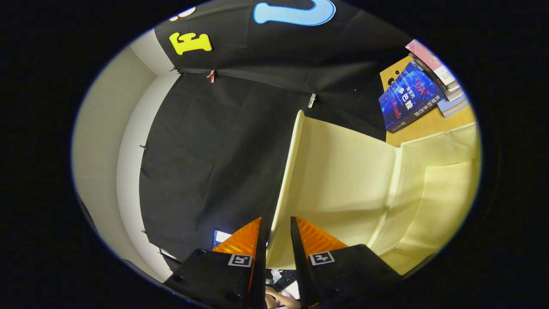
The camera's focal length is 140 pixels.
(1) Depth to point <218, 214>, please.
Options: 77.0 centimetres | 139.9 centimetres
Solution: 77.0 centimetres
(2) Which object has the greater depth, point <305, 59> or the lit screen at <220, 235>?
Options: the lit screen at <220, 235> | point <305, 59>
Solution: the lit screen at <220, 235>
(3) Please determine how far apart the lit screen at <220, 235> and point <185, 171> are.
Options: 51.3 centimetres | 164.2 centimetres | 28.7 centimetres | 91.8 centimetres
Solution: 51.3 centimetres
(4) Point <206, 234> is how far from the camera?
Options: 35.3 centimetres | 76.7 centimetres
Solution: 76.7 centimetres
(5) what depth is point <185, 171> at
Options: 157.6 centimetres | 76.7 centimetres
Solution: 76.7 centimetres
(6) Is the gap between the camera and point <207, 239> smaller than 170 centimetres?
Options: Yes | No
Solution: Yes
